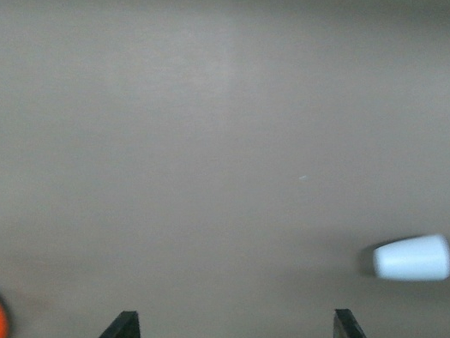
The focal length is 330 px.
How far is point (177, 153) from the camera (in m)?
0.61
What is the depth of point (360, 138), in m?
0.59
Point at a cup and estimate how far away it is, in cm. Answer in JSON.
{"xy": [412, 258], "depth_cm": 56.2}
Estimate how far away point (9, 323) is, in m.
0.70
